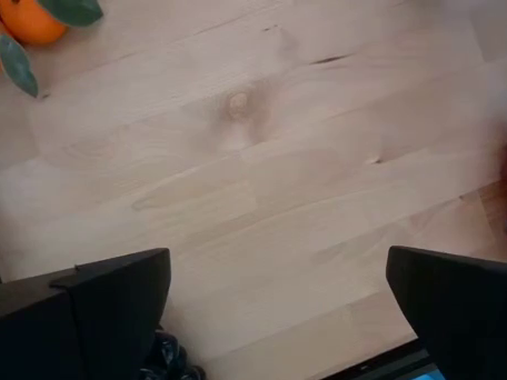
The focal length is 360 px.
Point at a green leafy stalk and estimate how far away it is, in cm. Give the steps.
Location: (11, 53)
Edges: (3, 71), (29, 61)
Span in pixels = √((29 - 3)² + (71 - 61)²) = 28 px
True span ≈ 1.6 cm
Distance from the camera = focal length · true span / span in pixels = 360 · 1.6 / 28 = 20.6 cm
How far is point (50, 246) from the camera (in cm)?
24.8
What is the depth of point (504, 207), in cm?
28.4
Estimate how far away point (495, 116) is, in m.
0.286
